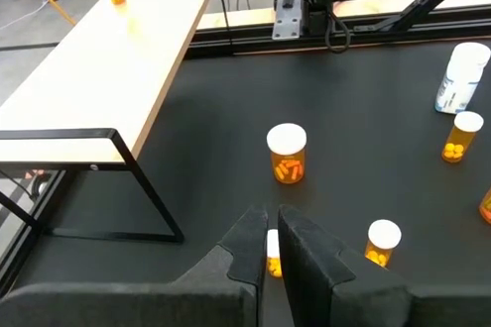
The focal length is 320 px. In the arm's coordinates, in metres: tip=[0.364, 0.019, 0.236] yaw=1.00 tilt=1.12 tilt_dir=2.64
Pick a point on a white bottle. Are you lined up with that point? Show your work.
White bottle: pixel (472, 54)
Going straight down, the gripper lands: below the image
Offset right in the image: about 0.259 m
Offset up in the image: about 0.310 m
Image right, in the arm's axes = (cos(yaw), sin(yaw)) = (cos(1.00), sin(1.00)) = (0.540, 0.841)
Image up, in the arm's axes = (-sin(yaw), cos(yaw)) = (-0.841, 0.540)
Move = offset right * image right + offset up * image up = 0.259 * (0.540, 0.841) + 0.310 * (-0.841, 0.540) = (-0.121, 0.385) m
New position = tip + move = (0.364, 0.019) + (-0.121, 0.385) = (0.243, 0.404) m
Length of the move = sqrt((-0.121)^2 + 0.385^2) = 0.404 m
Lined up (within 0.02 m)? 0.404 >= 0.02, so no
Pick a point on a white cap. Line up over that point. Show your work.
White cap: pixel (288, 135)
Going straight down, the gripper lands: below the image
Offset right in the image: about 0.023 m
Offset up in the image: about 0.227 m
Image right, in the arm's axes = (cos(yaw), sin(yaw)) = (cos(1.00), sin(1.00)) = (0.540, 0.841)
Image up, in the arm's axes = (-sin(yaw), cos(yaw)) = (-0.841, 0.540)
Move = offset right * image right + offset up * image up = 0.023 * (0.540, 0.841) + 0.227 * (-0.841, 0.540) = (-0.178, 0.142) m
New position = tip + move = (0.364, 0.019) + (-0.178, 0.142) = (0.186, 0.161) m
Length of the move = sqrt((-0.178)^2 + 0.142^2) = 0.228 m
Lined up before moving (within 0.02 m)? 0.228 >= 0.02, so no
